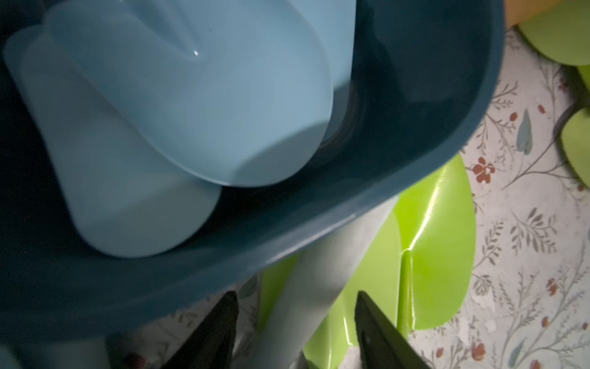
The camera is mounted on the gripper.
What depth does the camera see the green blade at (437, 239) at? 12.4 centimetres
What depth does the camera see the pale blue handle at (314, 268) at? 8.6 centimetres
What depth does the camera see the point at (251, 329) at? 10.7 centimetres
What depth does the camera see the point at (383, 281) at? 11.7 centimetres
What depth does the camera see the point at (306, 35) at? 7.7 centimetres
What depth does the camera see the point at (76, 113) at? 6.1 centimetres
